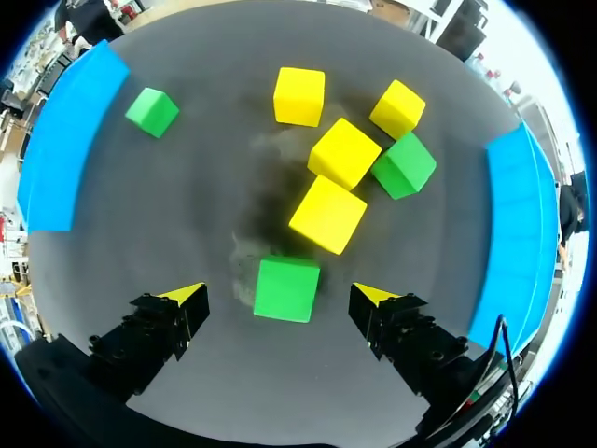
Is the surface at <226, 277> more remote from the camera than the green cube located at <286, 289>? Yes.
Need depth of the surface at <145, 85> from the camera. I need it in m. 0.134 m.
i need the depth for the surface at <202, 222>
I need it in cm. 12.3 cm.
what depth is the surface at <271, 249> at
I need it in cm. 12.1 cm.
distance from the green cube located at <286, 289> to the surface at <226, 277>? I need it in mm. 48 mm.
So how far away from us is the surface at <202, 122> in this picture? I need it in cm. 12.8 cm.
